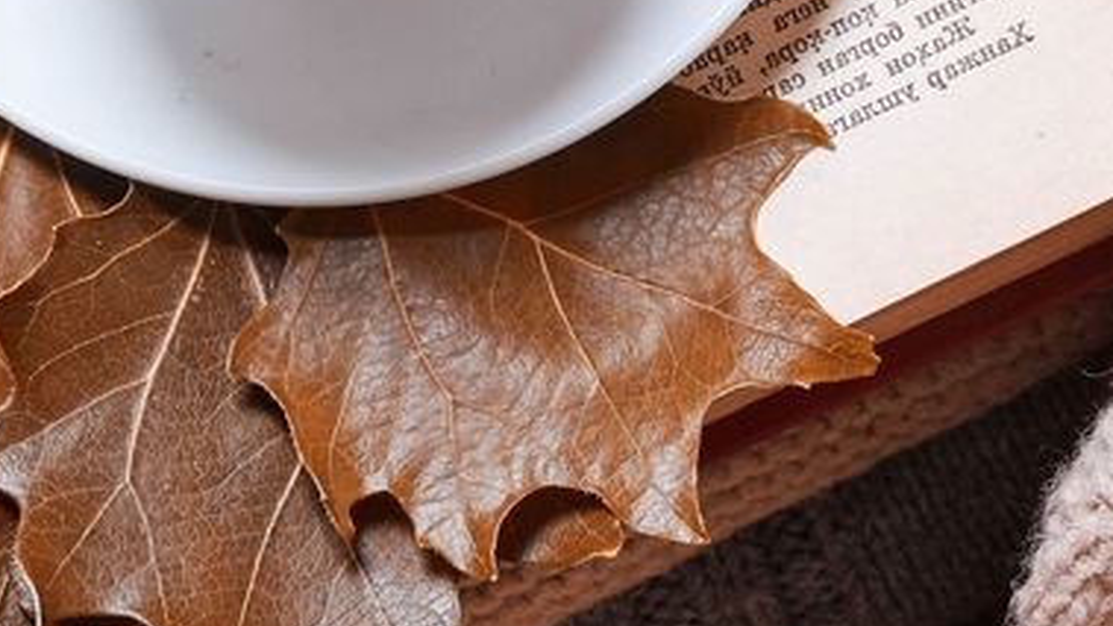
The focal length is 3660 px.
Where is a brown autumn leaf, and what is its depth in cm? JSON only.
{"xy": [550, 327], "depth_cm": 50.0}
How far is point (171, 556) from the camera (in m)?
0.499
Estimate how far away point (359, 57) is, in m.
0.504
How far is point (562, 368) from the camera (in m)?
0.499
